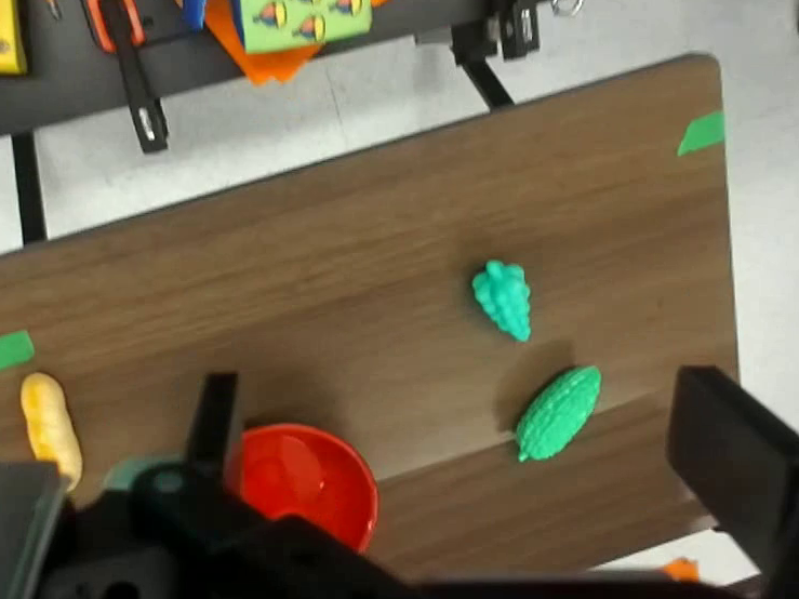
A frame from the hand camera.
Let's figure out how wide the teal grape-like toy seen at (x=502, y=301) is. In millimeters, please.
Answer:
40 mm
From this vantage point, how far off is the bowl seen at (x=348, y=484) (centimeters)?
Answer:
66 cm
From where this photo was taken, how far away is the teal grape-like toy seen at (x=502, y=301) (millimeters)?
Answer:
613 mm
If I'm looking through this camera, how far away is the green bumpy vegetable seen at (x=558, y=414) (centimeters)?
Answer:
68 cm
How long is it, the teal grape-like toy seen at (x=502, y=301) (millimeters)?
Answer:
57 mm
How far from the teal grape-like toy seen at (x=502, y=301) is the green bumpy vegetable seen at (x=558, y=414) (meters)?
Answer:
0.13 m
